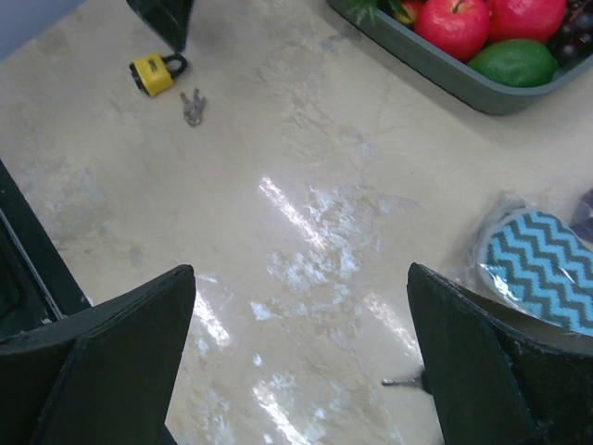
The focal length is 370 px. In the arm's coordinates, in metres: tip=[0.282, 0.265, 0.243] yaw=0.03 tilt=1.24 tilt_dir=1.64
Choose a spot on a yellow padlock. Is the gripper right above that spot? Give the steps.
Yellow padlock: pixel (153, 76)
Going straight down, the gripper lands at: (330, 327)
Gap right in the picture: about -0.212 m
Gap up in the picture: about 0.302 m
Picture right, in the arm's axes = (cos(yaw), sin(yaw)) = (cos(0.03), sin(0.03)) = (1.000, 0.030)
Picture up, in the arm's axes = (-sin(yaw), cos(yaw)) = (-0.030, 1.000)
Move = gap right * picture right + gap up * picture up = -0.212 * (1.000, 0.030) + 0.302 * (-0.030, 1.000) = (-0.221, 0.296) m
Goal = tip + move = (0.282, 0.265) + (-0.221, 0.296) = (0.061, 0.561) m
Distance to move = sqrt((-0.221)^2 + 0.296^2) = 0.369 m
Lined up (within 0.02 m)? 0.369 >= 0.02, so no
